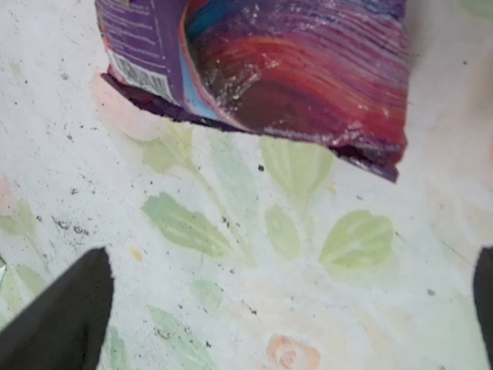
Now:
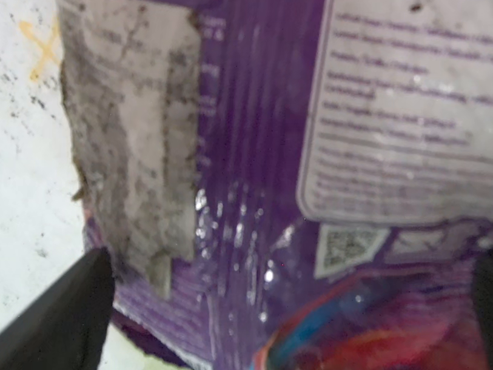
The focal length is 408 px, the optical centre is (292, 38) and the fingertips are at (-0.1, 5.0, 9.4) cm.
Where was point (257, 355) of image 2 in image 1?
[178, 25]
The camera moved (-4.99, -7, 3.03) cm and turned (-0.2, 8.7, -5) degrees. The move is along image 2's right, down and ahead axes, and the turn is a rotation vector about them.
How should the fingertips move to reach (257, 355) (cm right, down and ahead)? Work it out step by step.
Match in image 1: (178, 25)
Lens distortion: small
Corrected for the turn = (178, 25) rotated by (0.2, -8.7, 5) degrees = (110, 10)
Shift in y = 10 - 355 = -345 px
Pixels from centre = 10 - 38 = -28 px
Depth = (focal length * move down - pixels from centre * move ahead) / shift = (408 * (-7) - (-28) * 3.03) / (-345) = (-2856 - (-84.84)) / (-345) = -2771.16 / (-345) = 8.0 cm
Right of the camera ~ -0.7 cm
Down from the camera ~ 5.8 cm
From the fingertips = (right, down, depth) - fingertips = (-0.7, 5.8, 8.0) - (-0.1, 5.0, 9.4) = (-0.6, 0.8, -1.4) cm
Would the fingertips close on that exact spot? yes
